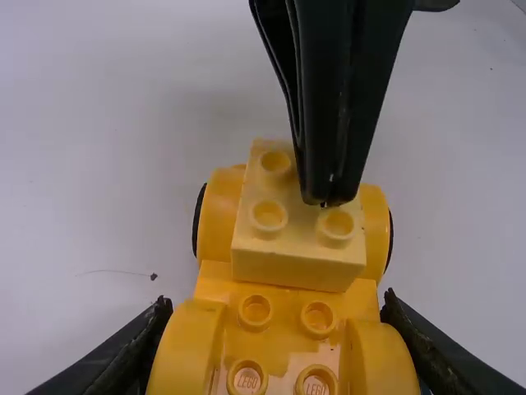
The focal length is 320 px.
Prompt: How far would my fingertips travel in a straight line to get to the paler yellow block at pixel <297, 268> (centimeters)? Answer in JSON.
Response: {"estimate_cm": 2.3}

